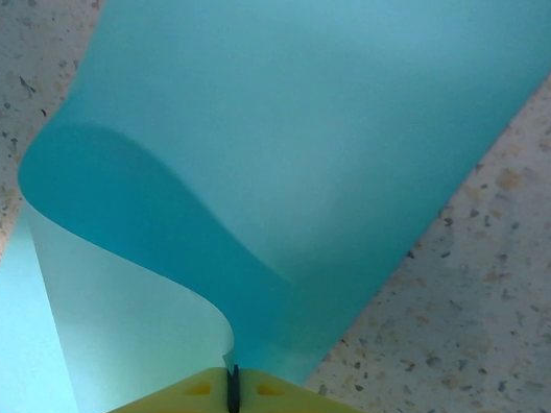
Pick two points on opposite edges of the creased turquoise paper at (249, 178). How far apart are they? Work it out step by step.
Real span ≈ 9.6 cm
Endpoints: (88, 51), (381, 283)
Span in the image = sqrt((381 - 88)^2 + (283 - 51)^2) = 374 px
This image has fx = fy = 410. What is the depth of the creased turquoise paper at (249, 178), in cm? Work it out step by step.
Distance = focal length * real span / span in the image = 410 * 9.6 / 374 = 10.5 cm
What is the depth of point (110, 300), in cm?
11.6
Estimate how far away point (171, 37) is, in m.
0.10
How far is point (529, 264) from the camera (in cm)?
8.4
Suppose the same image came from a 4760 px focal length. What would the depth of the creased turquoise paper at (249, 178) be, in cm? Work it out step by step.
Distance = focal length * real span / span in the image = 4760 * 9.6 / 374 = 122.2 cm
